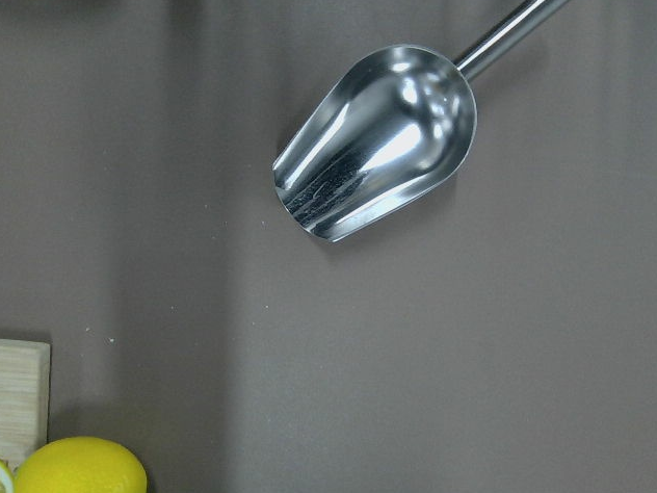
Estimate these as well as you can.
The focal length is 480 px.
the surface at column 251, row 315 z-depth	14.3 inches
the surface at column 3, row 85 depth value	13.7 inches
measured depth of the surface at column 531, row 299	14.5 inches
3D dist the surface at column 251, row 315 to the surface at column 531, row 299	8.4 inches
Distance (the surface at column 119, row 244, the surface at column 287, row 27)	8.0 inches
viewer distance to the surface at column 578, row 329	14.6 inches
